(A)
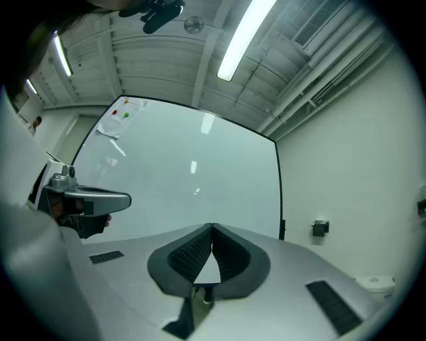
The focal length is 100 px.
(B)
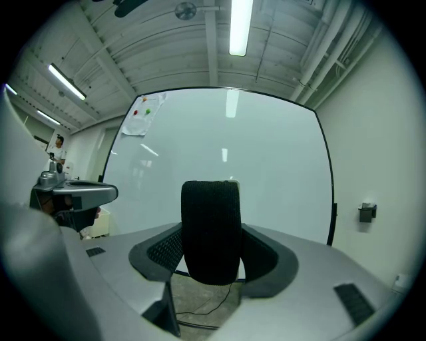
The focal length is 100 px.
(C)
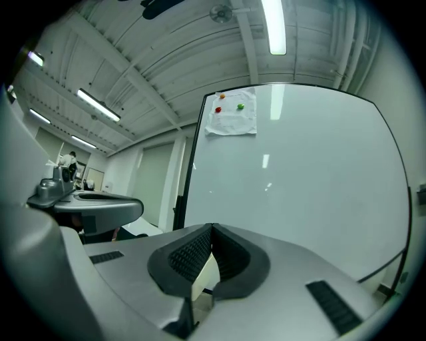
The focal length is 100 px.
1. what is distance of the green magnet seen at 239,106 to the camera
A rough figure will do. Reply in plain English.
The green magnet seen at 239,106 sits about 37cm away.
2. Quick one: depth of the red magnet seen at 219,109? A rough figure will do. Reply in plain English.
41cm from the camera.
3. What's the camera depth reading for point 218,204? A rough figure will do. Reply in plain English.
I'd estimate 29cm.
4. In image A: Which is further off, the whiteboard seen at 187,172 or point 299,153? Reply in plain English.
Point 299,153.
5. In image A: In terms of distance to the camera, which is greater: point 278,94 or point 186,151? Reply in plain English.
The more distant is point 278,94.
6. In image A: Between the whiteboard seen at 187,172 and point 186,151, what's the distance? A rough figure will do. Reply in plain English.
Looks like 10cm.
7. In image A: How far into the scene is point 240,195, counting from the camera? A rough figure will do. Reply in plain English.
It's 46cm away.
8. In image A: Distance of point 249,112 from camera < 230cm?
Yes
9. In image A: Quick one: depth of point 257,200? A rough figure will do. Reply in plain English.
I'd estimate 48cm.
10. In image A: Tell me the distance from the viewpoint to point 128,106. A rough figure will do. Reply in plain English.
Maybe 43cm.
